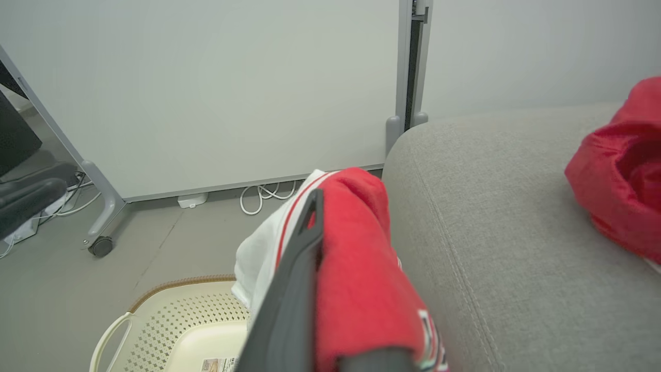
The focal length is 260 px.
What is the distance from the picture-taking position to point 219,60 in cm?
61.2

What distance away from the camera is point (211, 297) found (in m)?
0.50

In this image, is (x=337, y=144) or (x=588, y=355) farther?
(x=337, y=144)

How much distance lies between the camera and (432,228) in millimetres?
294

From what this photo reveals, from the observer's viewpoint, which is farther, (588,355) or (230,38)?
(230,38)

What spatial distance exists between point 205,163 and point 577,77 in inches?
43.84

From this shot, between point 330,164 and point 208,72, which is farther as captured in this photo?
point 330,164

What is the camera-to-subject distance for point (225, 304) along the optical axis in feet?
1.69

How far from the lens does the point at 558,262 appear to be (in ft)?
0.68

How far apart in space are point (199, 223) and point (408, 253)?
0.73m

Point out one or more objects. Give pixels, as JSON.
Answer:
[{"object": "red cloth", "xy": [356, 269]}]

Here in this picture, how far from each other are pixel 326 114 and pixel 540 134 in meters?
0.49

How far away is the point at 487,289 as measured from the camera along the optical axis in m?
0.21

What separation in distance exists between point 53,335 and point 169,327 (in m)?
0.37

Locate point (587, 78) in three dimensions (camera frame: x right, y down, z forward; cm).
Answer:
(72.6, -29.4, 66.3)

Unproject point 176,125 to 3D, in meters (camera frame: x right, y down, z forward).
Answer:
(-0.430, -0.163, 0.708)

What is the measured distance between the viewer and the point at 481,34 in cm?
60.0

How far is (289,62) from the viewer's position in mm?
625
